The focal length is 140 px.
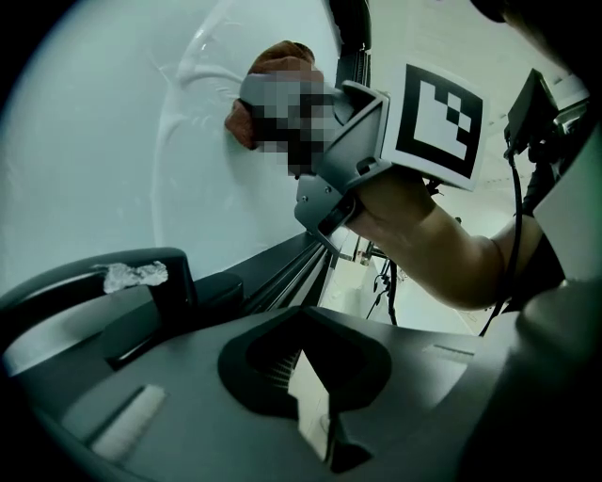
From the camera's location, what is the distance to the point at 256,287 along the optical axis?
14.4cm

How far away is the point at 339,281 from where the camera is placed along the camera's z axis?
2196mm

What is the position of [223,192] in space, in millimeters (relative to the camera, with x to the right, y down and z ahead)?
(-80, -48, 131)

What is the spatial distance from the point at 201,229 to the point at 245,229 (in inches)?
2.50

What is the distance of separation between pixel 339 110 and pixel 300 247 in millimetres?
242

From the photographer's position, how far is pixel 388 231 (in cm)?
12.6

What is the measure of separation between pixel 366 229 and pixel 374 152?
2.89 inches

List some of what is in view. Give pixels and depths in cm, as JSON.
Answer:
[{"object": "cloth", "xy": [243, 127], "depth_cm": 11.6}]

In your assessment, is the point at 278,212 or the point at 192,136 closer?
the point at 192,136

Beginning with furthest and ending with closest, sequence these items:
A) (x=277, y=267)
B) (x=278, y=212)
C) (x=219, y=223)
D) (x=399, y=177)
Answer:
1. (x=278, y=212)
2. (x=277, y=267)
3. (x=219, y=223)
4. (x=399, y=177)

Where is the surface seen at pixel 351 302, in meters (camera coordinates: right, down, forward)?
(0.653, 0.837, 1.723)

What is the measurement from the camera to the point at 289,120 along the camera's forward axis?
0.344 ft

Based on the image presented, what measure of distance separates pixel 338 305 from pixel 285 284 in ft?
5.627

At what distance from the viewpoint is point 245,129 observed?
117mm

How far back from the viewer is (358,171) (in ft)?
0.320

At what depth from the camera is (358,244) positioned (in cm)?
331.7

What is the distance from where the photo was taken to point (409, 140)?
0.070 m

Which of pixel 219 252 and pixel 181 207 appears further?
pixel 219 252
